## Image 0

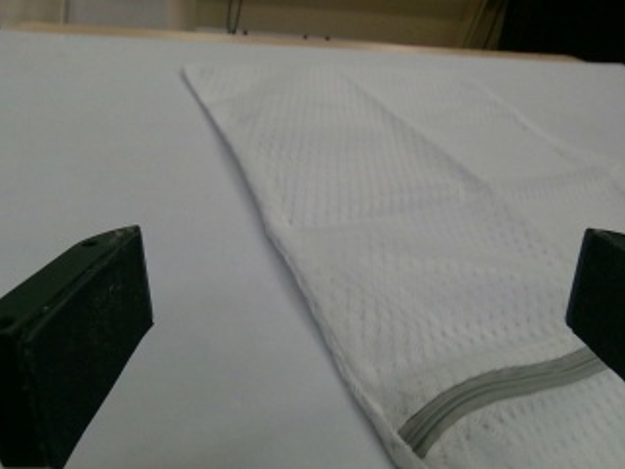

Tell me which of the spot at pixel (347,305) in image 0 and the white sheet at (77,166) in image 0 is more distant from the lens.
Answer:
the white sheet at (77,166) in image 0
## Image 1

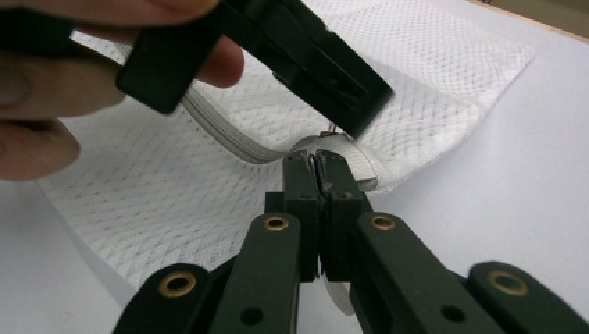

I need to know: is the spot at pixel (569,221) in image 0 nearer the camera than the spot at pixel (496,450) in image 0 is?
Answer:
no
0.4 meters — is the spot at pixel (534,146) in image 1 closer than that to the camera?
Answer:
yes
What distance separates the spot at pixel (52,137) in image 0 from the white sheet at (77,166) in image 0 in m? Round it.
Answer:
0.04 meters
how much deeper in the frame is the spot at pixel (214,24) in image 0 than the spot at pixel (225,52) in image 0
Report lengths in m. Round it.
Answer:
1.01 meters
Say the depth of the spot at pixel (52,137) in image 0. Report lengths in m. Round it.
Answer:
0.26 meters
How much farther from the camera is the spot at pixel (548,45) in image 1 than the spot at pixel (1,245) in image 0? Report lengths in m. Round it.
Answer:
0.10 meters
